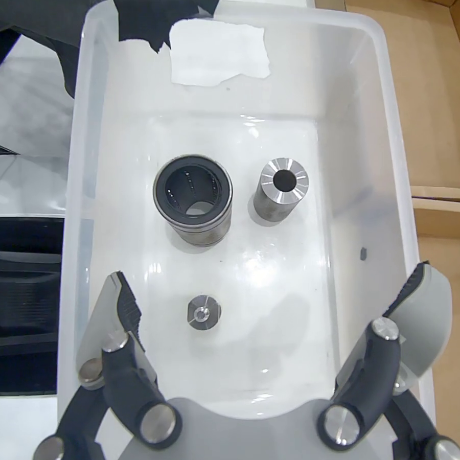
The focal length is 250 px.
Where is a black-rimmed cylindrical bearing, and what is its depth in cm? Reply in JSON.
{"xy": [192, 201], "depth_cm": 22.1}
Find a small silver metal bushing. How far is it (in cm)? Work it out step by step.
Location: (203, 314)
Edge pixels: (204, 295), (204, 330)
Apparent size = 330 - 295 = 35 px
Physical size ~ 2.5 cm
Depth = focal length * physical size / apparent size = 250 * 2.5 / 35 = 17.9 cm
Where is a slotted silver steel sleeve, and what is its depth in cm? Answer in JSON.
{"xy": [281, 192], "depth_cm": 18.8}
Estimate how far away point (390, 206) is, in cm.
15.4
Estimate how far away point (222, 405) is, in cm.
21.3
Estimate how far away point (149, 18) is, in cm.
15.0
